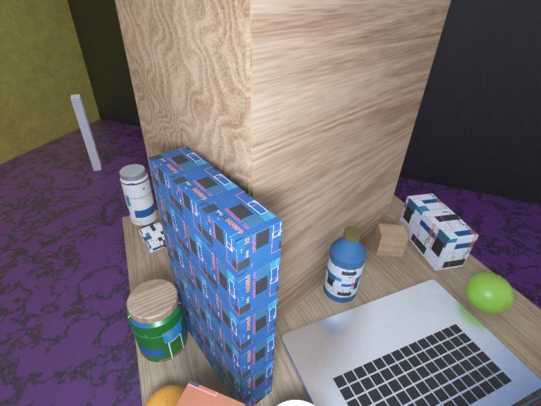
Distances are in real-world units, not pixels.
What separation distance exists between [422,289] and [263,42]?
22.92 inches

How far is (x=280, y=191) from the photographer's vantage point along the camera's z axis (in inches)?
17.20

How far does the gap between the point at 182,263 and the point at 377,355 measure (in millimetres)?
359

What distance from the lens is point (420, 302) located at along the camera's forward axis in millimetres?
646

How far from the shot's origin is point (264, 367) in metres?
0.452

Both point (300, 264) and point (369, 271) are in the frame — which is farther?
point (369, 271)

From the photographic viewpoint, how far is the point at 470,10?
2.117m

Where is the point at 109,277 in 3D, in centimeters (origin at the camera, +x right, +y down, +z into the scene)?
(-91.0, 42.0, 187.3)

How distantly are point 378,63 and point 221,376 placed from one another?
524 mm

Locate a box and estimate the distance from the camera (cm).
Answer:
(222, 268), 34.1 cm

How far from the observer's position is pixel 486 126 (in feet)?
7.999

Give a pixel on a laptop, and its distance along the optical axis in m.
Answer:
[408,356], 0.554 m

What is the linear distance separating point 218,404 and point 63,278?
189.8 cm

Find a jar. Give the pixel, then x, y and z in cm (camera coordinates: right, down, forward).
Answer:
(138, 194), at (-30.8, -2.0, 76.9)

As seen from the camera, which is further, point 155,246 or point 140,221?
point 140,221

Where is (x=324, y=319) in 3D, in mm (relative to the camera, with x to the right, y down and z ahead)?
(99, 215, 608)

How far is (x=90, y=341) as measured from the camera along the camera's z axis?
155.3 cm

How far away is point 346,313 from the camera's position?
0.620 metres

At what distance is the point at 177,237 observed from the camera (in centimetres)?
43.6

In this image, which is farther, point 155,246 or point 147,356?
point 155,246
